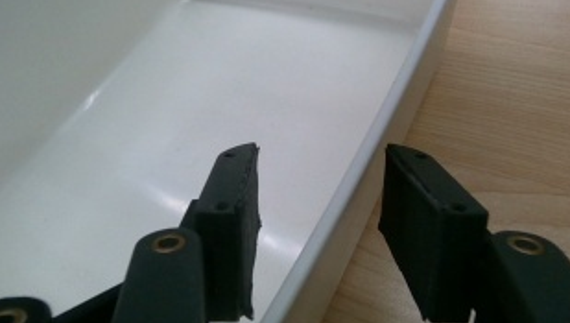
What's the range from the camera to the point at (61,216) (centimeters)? The depth is 19.7 cm.
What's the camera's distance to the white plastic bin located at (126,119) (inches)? Close to 8.9 in.
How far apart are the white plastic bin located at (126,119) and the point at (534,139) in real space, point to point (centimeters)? It's about 20.5 cm.
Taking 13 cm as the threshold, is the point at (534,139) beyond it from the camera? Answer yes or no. Yes.
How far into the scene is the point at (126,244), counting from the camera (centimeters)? Roughly 18.3 cm.
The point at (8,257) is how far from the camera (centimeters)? That's 18.9 cm.
